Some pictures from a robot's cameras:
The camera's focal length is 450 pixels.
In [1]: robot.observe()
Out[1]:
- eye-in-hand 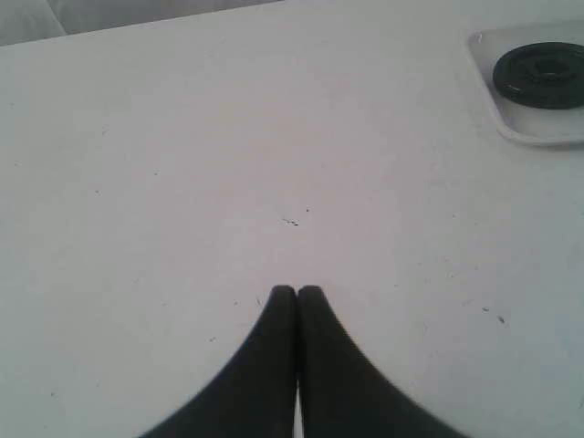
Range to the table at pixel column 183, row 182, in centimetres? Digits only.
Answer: 38.8
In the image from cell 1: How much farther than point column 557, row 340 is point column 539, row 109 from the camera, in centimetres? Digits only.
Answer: 14.4
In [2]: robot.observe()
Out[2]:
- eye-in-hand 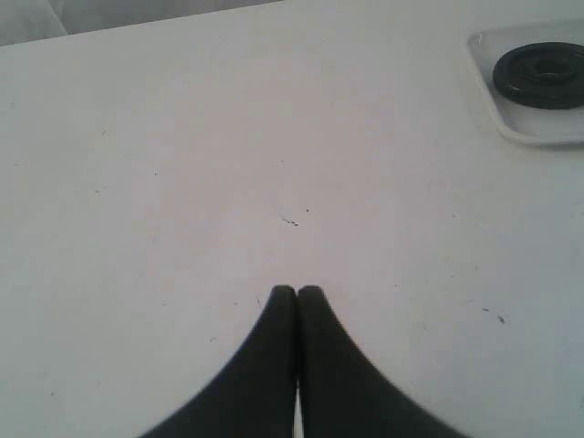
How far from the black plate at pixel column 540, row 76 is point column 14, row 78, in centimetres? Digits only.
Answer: 64.1
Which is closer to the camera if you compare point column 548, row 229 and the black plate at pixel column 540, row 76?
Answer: point column 548, row 229
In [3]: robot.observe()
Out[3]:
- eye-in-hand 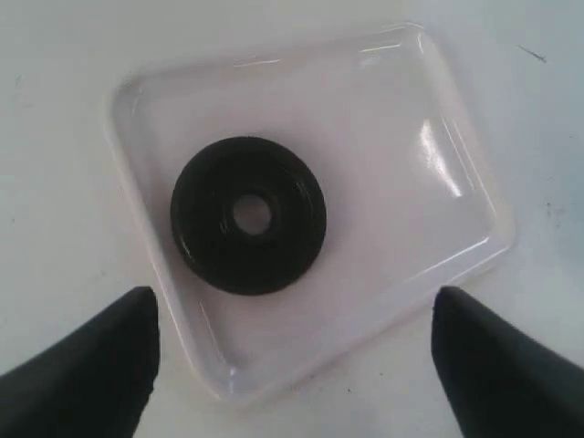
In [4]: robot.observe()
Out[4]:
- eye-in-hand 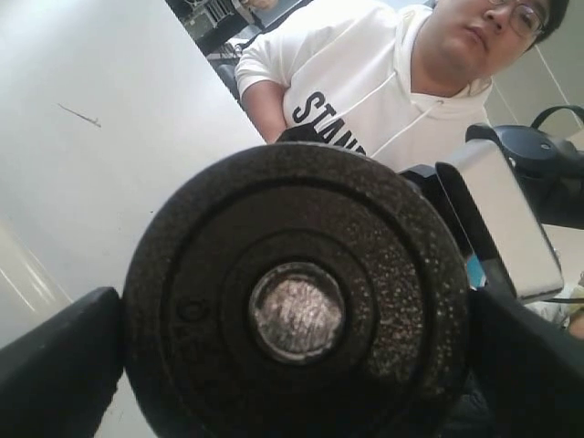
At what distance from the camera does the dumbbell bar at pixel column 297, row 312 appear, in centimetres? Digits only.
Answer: 11.0
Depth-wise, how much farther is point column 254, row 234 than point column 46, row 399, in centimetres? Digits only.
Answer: 3.0
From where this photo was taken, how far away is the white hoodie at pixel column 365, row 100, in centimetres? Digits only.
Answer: 77.3
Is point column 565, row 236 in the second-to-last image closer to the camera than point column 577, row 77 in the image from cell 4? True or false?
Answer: True.
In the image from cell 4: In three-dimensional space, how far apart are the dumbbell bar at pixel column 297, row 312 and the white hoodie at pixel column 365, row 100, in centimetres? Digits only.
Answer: 70.3
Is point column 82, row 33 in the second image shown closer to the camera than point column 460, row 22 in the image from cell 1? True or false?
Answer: False.
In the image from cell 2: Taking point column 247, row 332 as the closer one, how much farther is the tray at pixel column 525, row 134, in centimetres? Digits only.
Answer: 9.1
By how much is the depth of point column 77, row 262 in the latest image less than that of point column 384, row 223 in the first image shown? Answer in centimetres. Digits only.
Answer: 6.2
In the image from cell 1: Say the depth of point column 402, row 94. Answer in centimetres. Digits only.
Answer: 43.0
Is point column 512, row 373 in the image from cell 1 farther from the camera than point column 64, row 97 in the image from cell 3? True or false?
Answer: False.
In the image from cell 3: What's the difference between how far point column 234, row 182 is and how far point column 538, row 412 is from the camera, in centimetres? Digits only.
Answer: 21.3
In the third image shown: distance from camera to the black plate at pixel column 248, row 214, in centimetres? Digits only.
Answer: 28.7
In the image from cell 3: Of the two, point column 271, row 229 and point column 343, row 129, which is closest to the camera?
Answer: point column 271, row 229
